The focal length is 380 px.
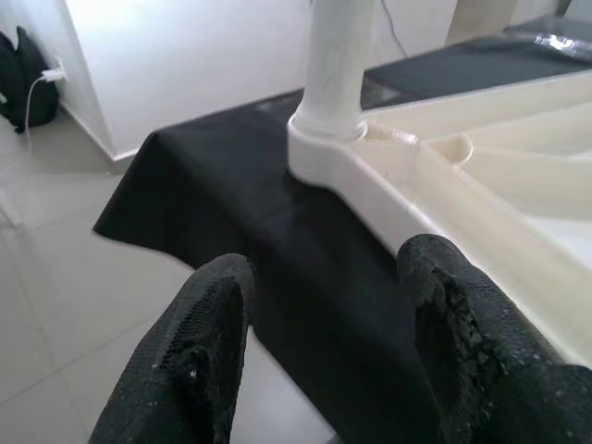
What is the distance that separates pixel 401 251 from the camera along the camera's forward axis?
0.325 feet

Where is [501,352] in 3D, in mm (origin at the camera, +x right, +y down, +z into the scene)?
(32, 21, 58)

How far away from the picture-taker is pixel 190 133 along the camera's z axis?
0.378 m

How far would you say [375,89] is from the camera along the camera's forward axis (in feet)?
1.719

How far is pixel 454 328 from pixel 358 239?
0.213 metres

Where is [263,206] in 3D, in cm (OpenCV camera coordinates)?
(-2.9, -0.7, 30.3)

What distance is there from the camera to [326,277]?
0.253 m

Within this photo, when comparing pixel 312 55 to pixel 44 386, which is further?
pixel 44 386

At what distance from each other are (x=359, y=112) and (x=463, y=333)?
27.8cm

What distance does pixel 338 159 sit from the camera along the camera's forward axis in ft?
0.999

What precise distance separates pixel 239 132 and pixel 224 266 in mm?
319

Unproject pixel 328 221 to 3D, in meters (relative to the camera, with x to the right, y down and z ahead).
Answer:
(0.024, 0.005, 0.293)

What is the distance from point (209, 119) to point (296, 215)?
6.94 inches

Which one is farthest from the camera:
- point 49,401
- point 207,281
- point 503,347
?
point 49,401

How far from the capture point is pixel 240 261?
0.095m

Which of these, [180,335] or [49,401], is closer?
[180,335]

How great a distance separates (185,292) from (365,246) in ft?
0.689

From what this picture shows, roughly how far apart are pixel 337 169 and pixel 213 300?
0.246 m

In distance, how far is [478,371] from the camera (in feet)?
0.199

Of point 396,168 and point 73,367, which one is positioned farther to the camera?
point 73,367

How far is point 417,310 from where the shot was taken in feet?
0.269

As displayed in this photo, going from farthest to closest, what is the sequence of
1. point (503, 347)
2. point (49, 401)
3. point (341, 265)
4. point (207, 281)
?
point (49, 401)
point (341, 265)
point (207, 281)
point (503, 347)

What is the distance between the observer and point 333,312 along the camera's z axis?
23.9 cm
